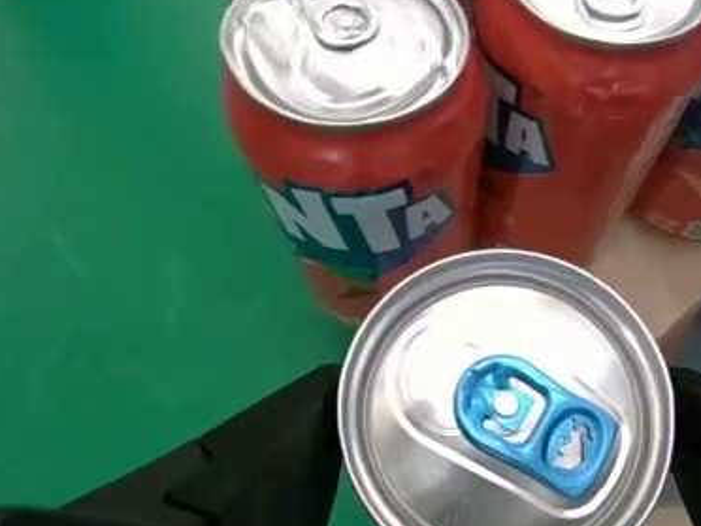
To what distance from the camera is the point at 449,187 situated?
159mm

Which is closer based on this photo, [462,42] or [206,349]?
[462,42]

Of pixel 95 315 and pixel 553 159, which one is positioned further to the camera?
pixel 95 315

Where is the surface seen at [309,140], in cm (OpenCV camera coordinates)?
(-0.8, -2.7, 14.0)

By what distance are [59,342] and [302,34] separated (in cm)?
21.9

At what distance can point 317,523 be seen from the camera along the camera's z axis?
3.54 inches

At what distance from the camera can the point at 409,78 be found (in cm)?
14.0

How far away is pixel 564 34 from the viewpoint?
137 mm

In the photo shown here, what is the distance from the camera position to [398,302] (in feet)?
0.326

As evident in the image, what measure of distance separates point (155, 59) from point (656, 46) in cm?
30.6

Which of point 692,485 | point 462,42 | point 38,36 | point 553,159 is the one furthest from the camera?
point 38,36

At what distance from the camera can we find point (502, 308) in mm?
99

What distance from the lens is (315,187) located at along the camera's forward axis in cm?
14.8

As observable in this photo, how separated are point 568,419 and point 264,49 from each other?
105mm

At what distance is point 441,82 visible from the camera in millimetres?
138

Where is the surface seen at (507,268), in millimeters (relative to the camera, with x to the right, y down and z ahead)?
(27, 1, 100)

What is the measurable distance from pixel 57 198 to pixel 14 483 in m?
0.139

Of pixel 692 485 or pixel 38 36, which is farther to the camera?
pixel 38 36

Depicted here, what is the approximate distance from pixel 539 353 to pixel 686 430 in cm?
2.6

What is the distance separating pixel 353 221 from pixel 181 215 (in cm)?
18.9

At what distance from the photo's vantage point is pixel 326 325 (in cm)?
29.3

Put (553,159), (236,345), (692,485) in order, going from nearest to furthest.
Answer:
(692,485) → (553,159) → (236,345)

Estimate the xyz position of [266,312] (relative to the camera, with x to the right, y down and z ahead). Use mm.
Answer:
(-38, 23, 299)
